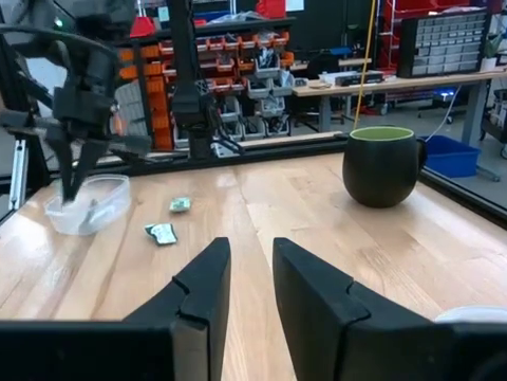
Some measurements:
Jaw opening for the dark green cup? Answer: Approx. 0.105 metres.
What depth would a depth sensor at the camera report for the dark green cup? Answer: Approx. 0.460 metres.
